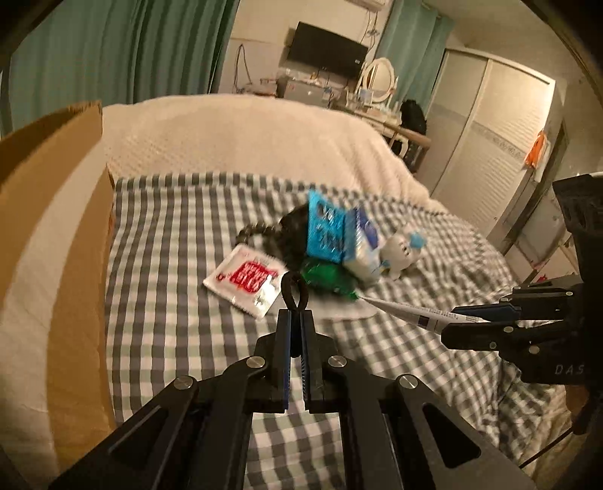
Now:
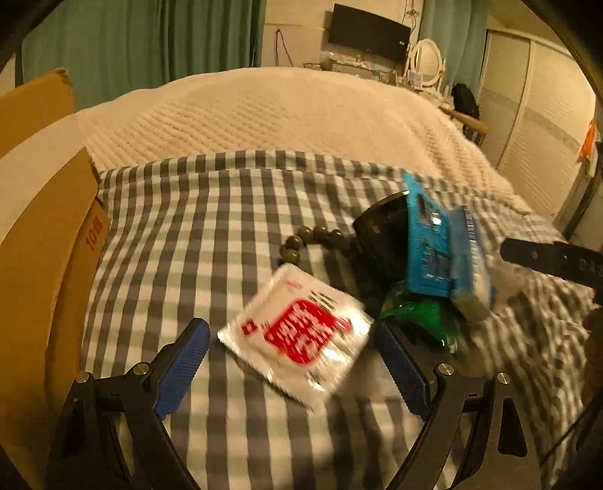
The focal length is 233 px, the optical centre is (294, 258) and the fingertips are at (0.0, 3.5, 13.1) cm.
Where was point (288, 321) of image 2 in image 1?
[242, 272]
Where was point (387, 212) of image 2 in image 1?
[304, 214]
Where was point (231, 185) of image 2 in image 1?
[203, 196]
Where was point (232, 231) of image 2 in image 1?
[206, 226]
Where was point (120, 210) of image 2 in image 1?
[122, 211]
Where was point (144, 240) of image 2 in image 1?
[146, 231]
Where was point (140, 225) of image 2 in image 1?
[140, 222]
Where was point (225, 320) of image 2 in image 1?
[206, 275]
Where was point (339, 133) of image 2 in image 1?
[282, 156]
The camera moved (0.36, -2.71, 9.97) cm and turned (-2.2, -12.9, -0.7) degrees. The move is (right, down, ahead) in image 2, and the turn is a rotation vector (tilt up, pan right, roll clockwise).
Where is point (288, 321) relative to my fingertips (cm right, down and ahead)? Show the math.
Same point in image 1: (242, 272)
Lens distortion: small
Without the rotation = (242, 272) rotated by (2.2, 12.9, 0.7) degrees = (295, 262)
Disparity in y = 262 − 321 = -59 px
Pixels from centre = 262 − 258 = 4 px
Depth = (focal length × move down − pixels from centre × move ahead) / disparity = (233 × (-2.71) − 4 × 9.97) / (-59) = (-631.43 − 39.88) / (-59) = -671.31 / (-59) = 11.4 cm
Right of the camera = (x − centre x) × depth / focal length = (288 − 294) × 11.4 / 233 = -0.3 cm
Down from the camera = (y − centre y) × depth / focal length = (321 − 258) × 11.4 / 233 = 3.1 cm
Offset = (right, down, depth) − fingertips = (-0.3, 3.1, 11.4) − (0.0, 3.5, 13.1) = (-0.3, -0.4, -1.7) cm
Would closing now pinch that exact spot? yes
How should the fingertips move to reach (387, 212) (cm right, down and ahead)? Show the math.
Same point in image 1: (304, 214)
Lens distortion: too large to triangulate
Depth ≈ 13.3 cm
Right of the camera ≈ 5.7 cm
Down from the camera ≈ -2.8 cm
Offset = (right, down, depth) − fingertips = (5.7, -2.8, 13.3) − (0.0, 3.5, 13.1) = (5.7, -6.3, 0.2) cm
Would closing now pinch that exact spot? no
